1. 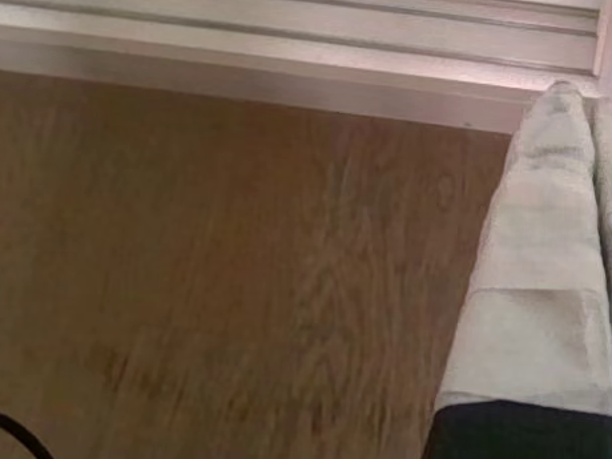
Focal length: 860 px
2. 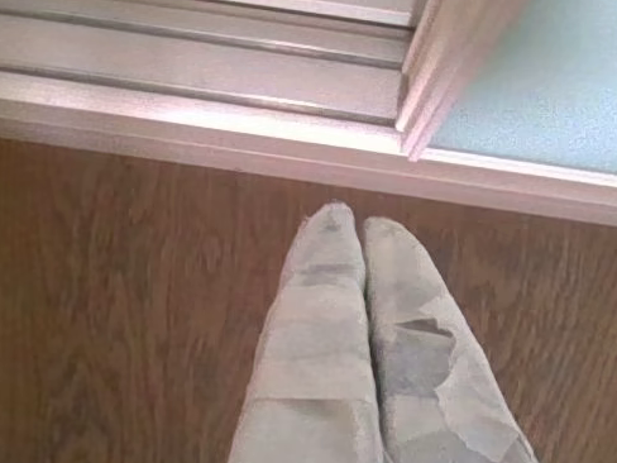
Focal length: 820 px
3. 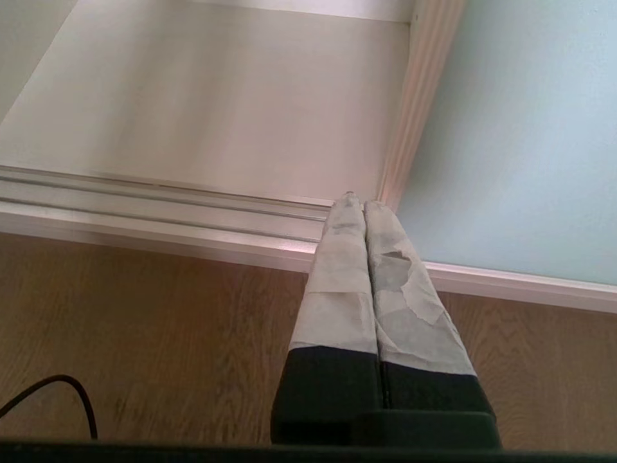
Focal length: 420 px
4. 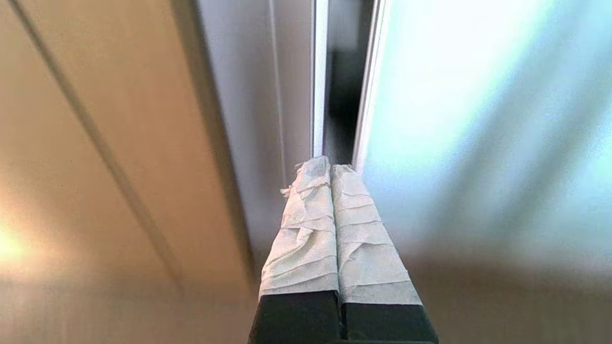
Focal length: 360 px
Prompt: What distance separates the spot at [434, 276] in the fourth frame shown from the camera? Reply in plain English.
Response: The spot at [434, 276] in the fourth frame shown sits about 84.3 centimeters away.

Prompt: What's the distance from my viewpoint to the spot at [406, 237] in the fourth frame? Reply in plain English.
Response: Maybe 75.2 centimeters.

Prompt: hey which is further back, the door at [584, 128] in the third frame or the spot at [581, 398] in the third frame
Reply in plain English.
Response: Farther: the spot at [581, 398] in the third frame

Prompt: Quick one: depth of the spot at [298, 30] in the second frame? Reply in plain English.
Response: Roughly 56.7 centimeters.

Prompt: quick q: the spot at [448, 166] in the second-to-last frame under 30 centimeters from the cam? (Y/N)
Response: N

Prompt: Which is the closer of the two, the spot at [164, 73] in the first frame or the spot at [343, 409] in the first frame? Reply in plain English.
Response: the spot at [343, 409] in the first frame

